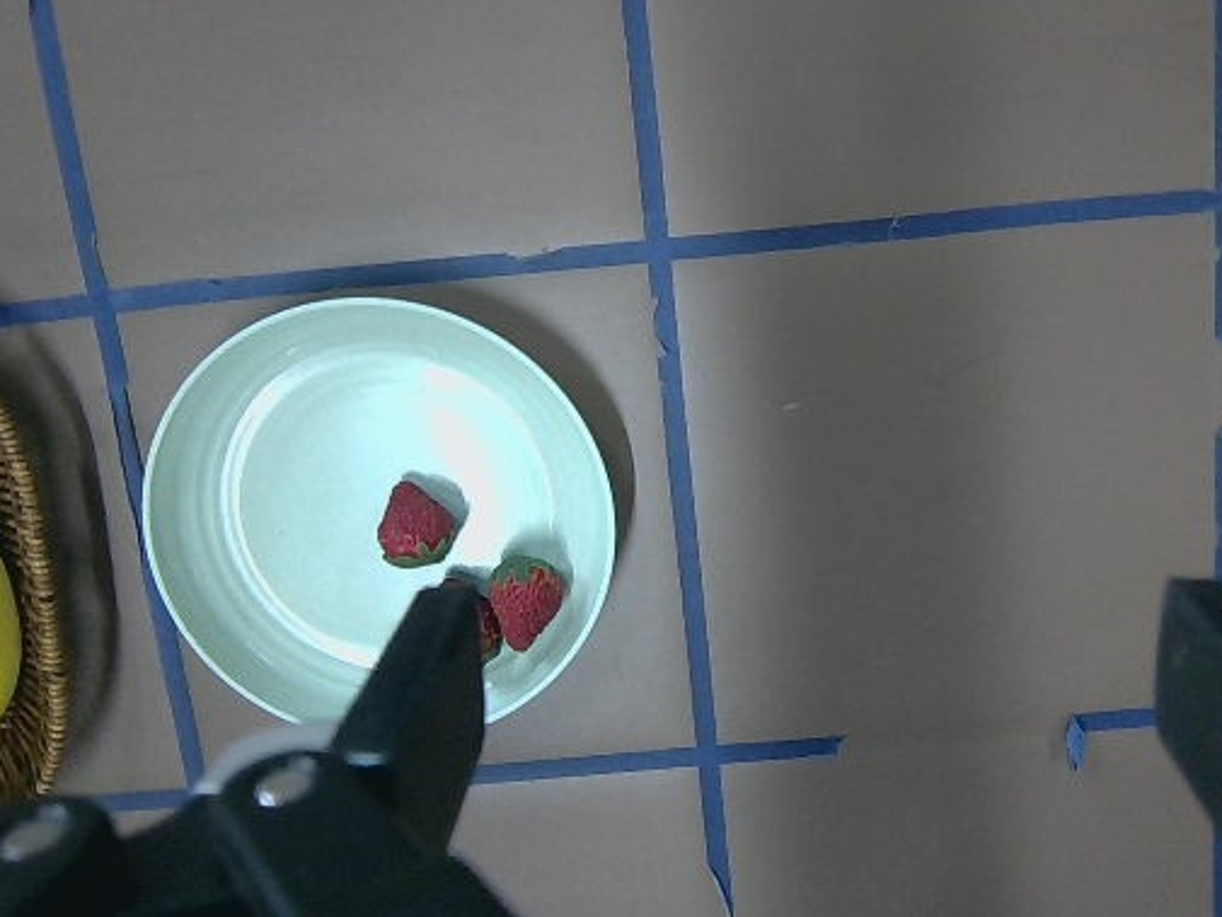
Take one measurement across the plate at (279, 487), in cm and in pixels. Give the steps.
Physical size ≈ 19.8 cm
Edge pixels: (143, 510), (615, 510)
Apparent size = 615 - 143 = 472 px
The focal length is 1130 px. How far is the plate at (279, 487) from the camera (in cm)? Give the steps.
Distance = focal length * physical size / apparent size = 1130 * 19.8 / 472 = 47.4 cm
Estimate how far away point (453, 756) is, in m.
0.131
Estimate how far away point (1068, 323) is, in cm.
48.3
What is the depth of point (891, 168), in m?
0.469
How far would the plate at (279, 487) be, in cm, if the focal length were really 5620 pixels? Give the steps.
Distance = focal length * physical size / apparent size = 5620 * 19.8 / 472 = 235.8 cm
